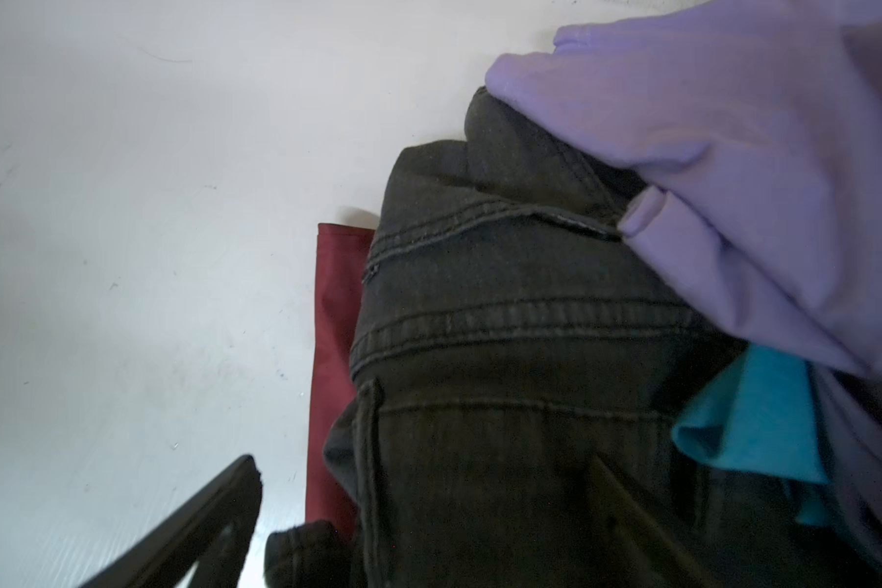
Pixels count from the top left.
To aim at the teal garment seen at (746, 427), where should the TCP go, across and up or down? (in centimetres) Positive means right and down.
(9.8, -0.9)

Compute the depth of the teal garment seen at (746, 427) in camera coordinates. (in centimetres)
9.8

